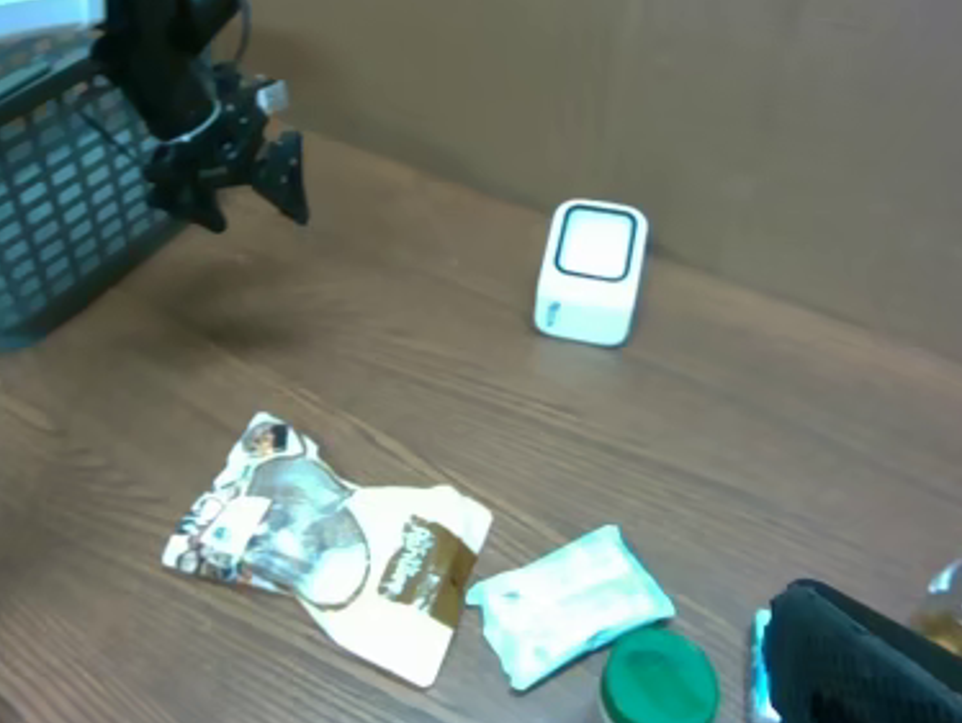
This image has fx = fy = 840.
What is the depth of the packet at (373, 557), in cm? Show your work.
True size ~ 21.7 cm
Edges: (216, 482), (462, 600)
Apparent size = sqrt((462 - 216)**2 + (600 - 482)**2) = 273 px
Distance = focal length * true size / apparent size = 840 * 21.7 / 273 = 66.8 cm
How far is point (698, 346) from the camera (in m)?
0.81
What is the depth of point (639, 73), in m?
0.81
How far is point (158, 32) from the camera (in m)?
0.59
